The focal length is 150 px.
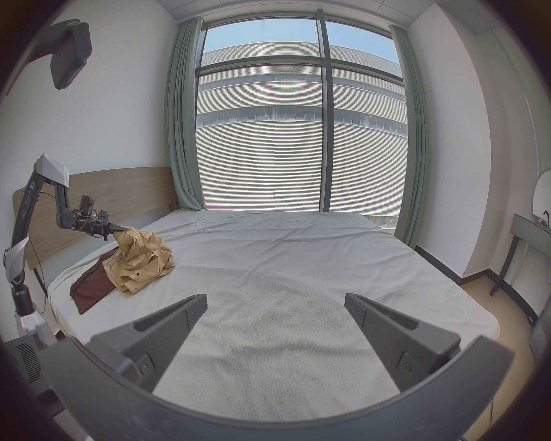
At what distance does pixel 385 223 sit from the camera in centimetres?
148.6

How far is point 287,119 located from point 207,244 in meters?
1.390

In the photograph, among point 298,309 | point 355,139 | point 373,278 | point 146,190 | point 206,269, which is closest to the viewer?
point 298,309

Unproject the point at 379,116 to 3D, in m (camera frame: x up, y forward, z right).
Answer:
(1.117, 1.173, 1.117)

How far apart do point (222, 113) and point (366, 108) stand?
5.000 ft

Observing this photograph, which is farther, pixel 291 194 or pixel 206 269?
pixel 291 194

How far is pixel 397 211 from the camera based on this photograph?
143.0cm

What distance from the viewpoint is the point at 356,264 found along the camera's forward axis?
583 mm

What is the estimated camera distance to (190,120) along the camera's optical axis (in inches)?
46.71

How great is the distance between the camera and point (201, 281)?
1.609 feet

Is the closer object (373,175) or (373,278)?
(373,278)

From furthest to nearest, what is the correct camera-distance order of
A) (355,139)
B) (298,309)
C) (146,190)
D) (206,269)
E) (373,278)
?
(355,139) > (146,190) > (206,269) > (373,278) > (298,309)

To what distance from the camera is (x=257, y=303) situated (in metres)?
0.409

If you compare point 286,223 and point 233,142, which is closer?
point 286,223

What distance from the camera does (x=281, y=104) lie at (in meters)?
1.290

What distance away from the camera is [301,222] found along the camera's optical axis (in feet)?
3.683

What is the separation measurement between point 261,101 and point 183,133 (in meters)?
0.852

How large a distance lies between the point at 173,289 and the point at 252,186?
126.5cm

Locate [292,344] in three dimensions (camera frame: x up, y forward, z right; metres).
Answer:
(-0.284, 0.280, 0.039)

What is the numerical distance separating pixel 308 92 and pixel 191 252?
1788 millimetres

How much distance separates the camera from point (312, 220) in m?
1.165

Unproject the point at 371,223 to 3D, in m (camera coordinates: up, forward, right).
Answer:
(-0.020, 1.110, 0.809)

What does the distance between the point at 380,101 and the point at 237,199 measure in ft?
6.410
